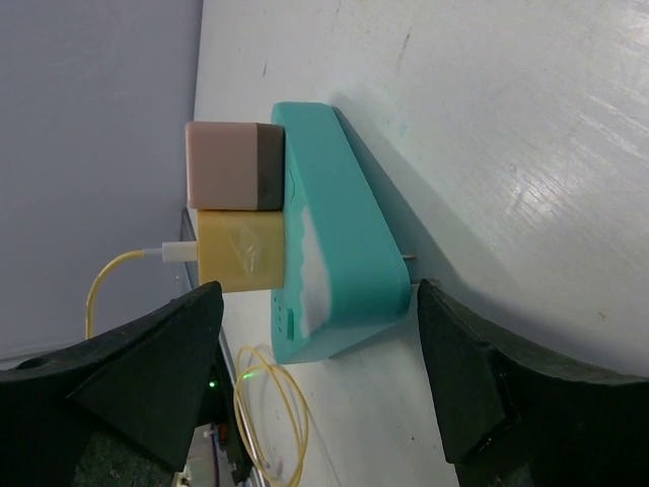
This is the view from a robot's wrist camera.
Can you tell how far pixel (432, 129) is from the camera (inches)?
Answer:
Approximately 6.0 inches.
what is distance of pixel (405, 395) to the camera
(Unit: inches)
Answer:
Approximately 7.1 inches.
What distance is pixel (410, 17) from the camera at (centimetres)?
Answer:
Approximately 15.9 centimetres.
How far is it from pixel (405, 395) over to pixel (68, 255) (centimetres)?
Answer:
Approximately 61.0 centimetres.
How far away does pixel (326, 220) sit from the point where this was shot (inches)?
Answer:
Approximately 6.0 inches.
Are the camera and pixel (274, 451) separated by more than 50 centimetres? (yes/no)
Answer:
No.
